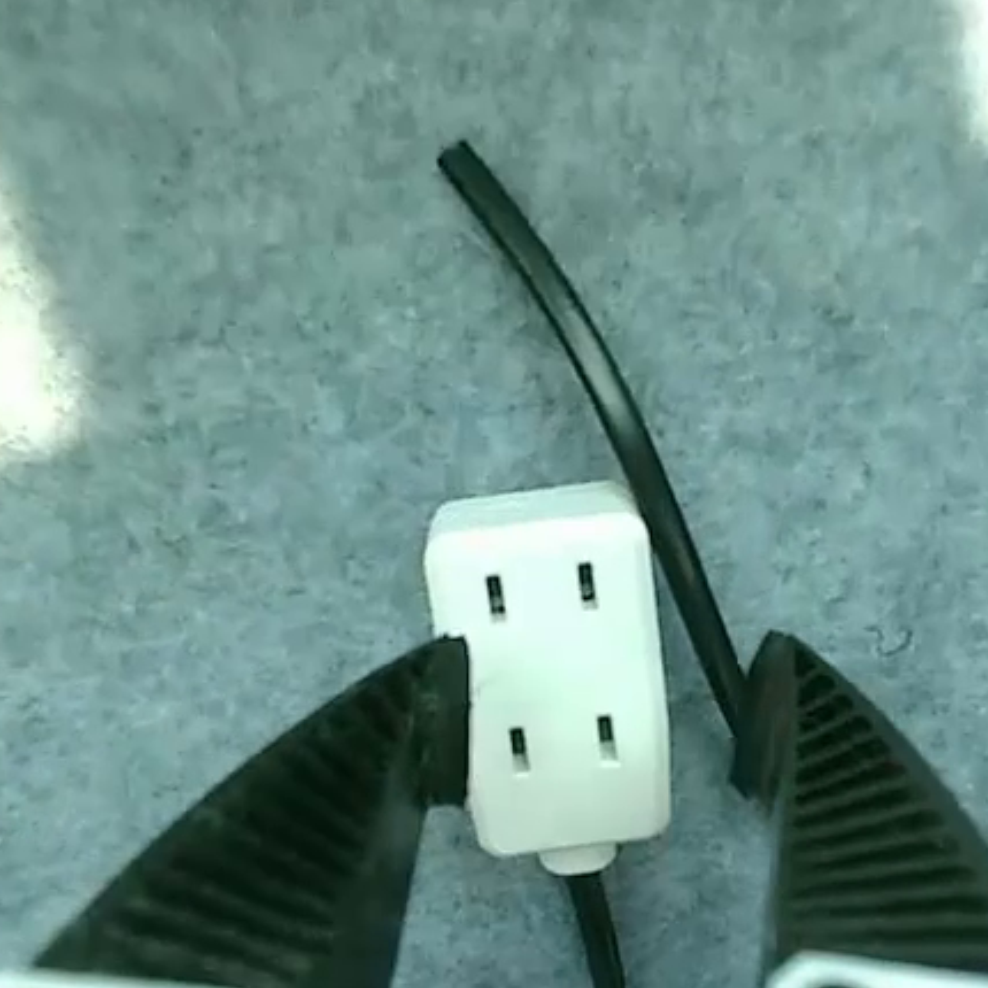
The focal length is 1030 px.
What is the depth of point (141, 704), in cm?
16.2
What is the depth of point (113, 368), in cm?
15.5
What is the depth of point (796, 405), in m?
0.162
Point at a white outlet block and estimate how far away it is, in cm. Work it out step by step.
Location: (541, 593)
Opposite edges: (528, 492), (580, 872)
Size in the image = √((580 - 528)² + (872 - 492)²) = 384 px
Actual size ≈ 5.7 cm
Distance from the camera = focal length · actual size / size in the image = 1030 · 5.7 / 384 = 15.3 cm
